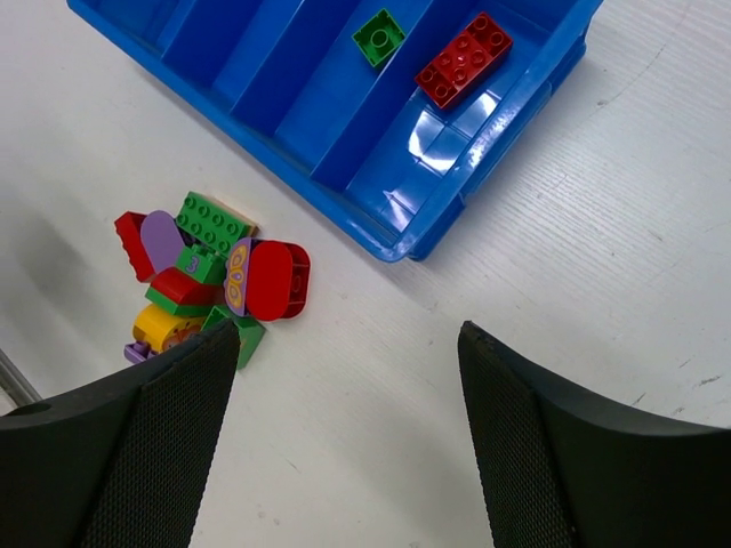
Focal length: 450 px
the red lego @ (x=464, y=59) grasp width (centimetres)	3.4
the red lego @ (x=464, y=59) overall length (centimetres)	6.4
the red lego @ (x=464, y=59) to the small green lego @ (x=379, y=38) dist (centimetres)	6.8
